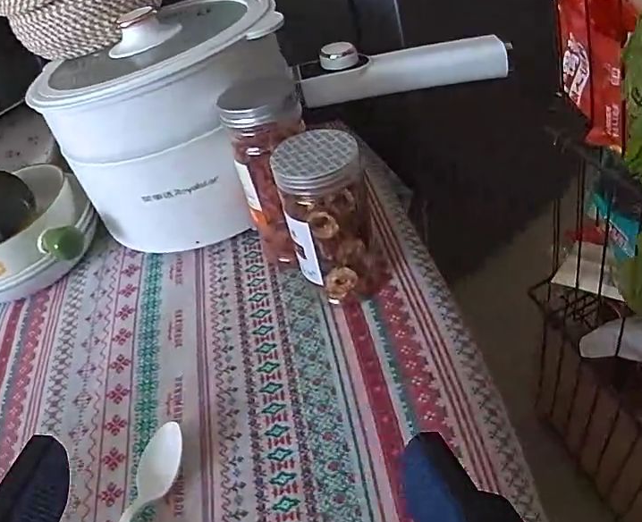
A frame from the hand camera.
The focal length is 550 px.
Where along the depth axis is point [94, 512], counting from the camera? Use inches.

Somewhere near 12.1 in.

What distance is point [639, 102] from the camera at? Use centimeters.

I'd estimate 15.9 cm.

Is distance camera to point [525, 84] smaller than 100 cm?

Yes

